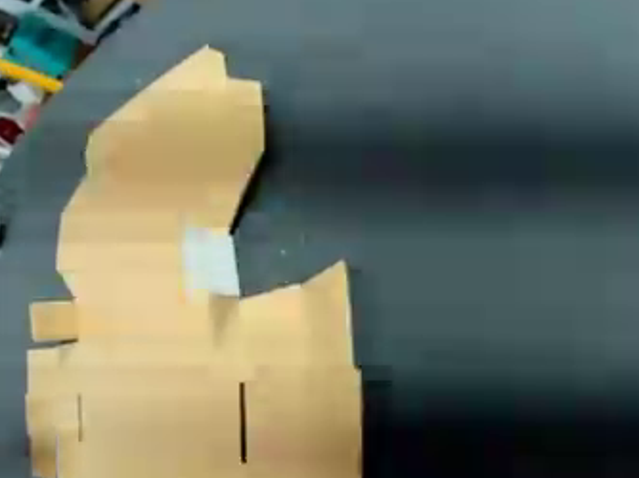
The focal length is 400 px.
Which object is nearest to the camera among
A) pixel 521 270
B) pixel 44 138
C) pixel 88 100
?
pixel 521 270

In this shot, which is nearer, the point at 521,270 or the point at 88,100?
the point at 521,270

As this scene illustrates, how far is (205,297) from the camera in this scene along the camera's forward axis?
23.8 centimetres

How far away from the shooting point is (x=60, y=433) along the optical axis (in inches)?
11.46

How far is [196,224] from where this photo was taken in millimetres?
258

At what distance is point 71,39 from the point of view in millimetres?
2188

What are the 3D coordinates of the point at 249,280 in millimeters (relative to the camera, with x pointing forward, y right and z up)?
(227, -40, -24)

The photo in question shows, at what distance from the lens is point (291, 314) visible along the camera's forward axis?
203 millimetres

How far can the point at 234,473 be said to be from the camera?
191mm

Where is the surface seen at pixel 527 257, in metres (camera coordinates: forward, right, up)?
(0.159, 0.091, -0.003)

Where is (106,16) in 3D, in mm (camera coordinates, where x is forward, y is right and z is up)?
(2252, -1348, 1698)

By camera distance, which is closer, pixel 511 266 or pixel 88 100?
pixel 511 266

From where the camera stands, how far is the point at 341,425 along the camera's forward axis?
172 mm

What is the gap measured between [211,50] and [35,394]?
1.232ft

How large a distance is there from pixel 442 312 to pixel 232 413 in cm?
12.7

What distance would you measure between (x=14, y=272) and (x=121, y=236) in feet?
0.991

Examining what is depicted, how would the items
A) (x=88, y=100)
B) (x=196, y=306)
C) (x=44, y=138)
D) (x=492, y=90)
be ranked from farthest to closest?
(x=44, y=138) > (x=88, y=100) > (x=196, y=306) > (x=492, y=90)

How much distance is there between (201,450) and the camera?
0.207 meters

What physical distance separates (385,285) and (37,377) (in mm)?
362

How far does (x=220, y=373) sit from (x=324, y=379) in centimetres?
6.9

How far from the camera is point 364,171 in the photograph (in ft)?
0.690

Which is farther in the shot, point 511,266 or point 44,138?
point 44,138

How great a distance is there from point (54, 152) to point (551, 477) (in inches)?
24.07
